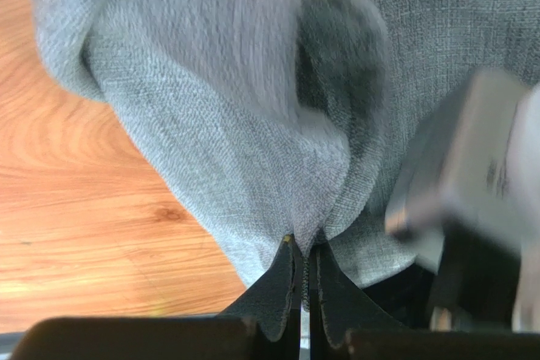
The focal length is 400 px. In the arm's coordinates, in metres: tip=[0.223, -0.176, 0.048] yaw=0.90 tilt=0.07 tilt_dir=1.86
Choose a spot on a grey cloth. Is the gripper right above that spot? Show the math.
Grey cloth: at (272, 75)
Spot straight below the gripper: (304, 168)
Gap right in the image ≈ -0.010 m
Gap up in the image ≈ 0.060 m
Image right, in the arm's axes = (cos(yaw), sin(yaw)) = (cos(0.90), sin(0.90)) = (0.622, 0.783)
Image up, in the arm's axes = (-sin(yaw), cos(yaw)) = (-0.783, 0.622)
Move = gap right · image right + gap up · image up = -0.010 · (0.622, 0.783) + 0.060 · (-0.783, 0.622) = (-0.053, 0.029) m
New position = tip + move = (0.223, -0.176) + (-0.053, 0.029) = (0.170, -0.147) m
Distance to move = √((-0.053)² + 0.029²) = 0.060 m
Lined up (within 0.02 m)? 0.060 ≥ 0.02, so no
